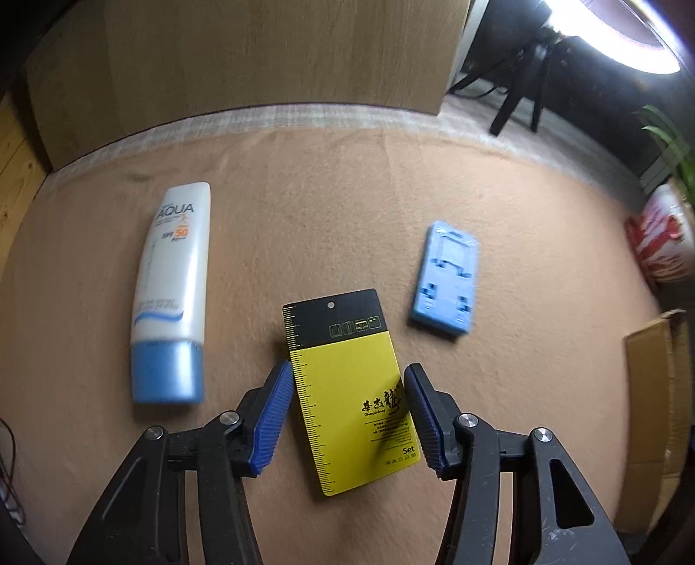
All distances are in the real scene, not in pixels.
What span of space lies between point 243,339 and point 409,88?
0.294 m

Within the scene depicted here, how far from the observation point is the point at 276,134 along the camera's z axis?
7.91 inches

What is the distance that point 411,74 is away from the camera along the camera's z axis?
0.680 feet

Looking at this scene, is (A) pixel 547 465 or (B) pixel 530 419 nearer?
(A) pixel 547 465

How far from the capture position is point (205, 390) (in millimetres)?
125

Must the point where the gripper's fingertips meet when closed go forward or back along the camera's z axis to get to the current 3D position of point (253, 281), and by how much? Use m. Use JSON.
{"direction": "forward", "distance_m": 0.020}

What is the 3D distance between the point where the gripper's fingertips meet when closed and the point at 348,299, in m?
0.033

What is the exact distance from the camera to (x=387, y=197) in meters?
0.186

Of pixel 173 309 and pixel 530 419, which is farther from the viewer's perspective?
pixel 530 419

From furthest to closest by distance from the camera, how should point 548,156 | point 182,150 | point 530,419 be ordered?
point 548,156, point 182,150, point 530,419

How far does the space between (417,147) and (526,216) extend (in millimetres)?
123

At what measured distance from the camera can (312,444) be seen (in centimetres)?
10.8

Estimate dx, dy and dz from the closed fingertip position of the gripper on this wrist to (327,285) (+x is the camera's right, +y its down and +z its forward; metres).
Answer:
(-0.012, -0.041, 0.025)

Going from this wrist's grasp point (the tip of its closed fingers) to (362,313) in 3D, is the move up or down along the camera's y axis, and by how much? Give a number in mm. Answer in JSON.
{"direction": "up", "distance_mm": 26}

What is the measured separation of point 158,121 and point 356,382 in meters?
0.339

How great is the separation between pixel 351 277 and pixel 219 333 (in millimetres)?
84

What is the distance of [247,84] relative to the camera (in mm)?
198

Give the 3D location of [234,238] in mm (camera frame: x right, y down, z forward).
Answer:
(-74, -37, 160)

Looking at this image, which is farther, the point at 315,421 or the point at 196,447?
the point at 315,421

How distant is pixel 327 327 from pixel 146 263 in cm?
11.0

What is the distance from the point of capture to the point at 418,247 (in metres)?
0.174

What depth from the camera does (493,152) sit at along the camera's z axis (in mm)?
238

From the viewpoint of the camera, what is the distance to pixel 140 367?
99mm

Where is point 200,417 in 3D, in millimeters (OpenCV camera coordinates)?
(-81, 66, 119)

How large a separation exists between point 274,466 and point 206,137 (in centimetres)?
27.1

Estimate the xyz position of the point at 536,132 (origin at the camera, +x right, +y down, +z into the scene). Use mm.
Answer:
(314, -273, 301)

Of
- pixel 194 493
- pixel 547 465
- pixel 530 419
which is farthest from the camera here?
pixel 530 419
